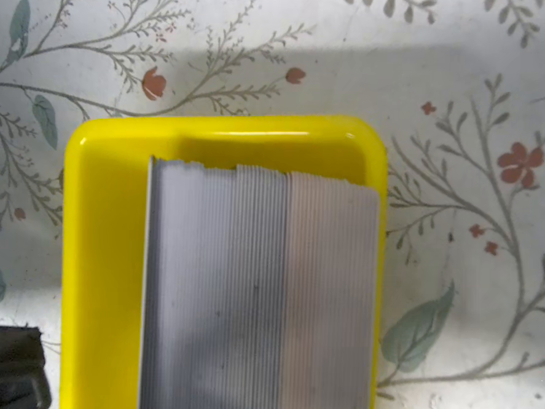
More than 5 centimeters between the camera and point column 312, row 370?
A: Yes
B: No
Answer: A: Yes
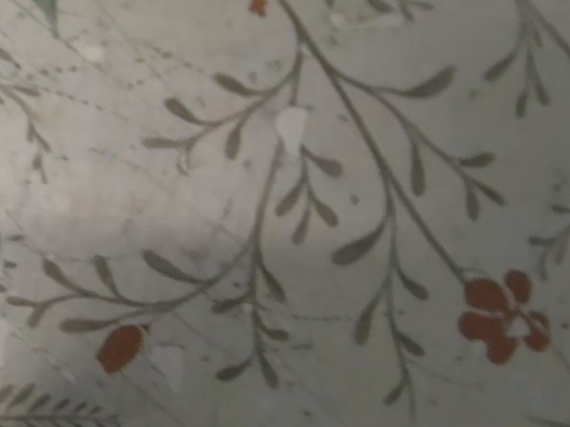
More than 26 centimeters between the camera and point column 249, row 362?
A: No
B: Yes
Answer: A: No
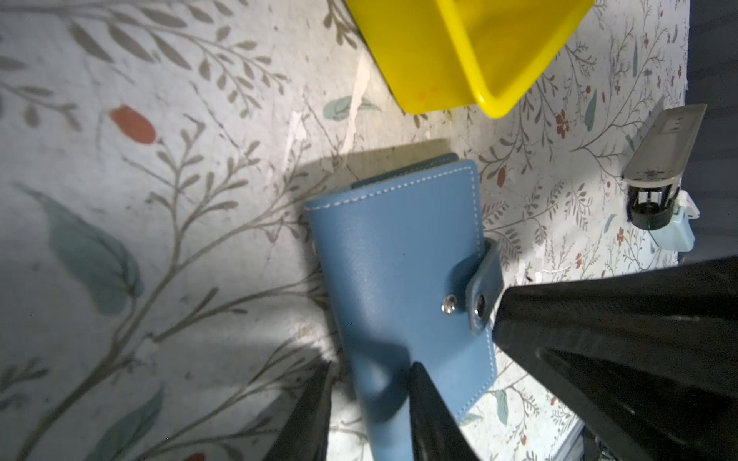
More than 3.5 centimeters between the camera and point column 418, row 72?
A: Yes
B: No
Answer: A: Yes
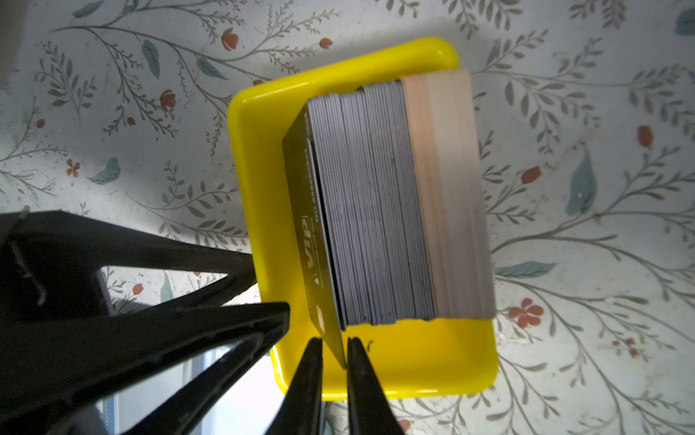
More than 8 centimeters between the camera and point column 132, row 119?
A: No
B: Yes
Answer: B: Yes
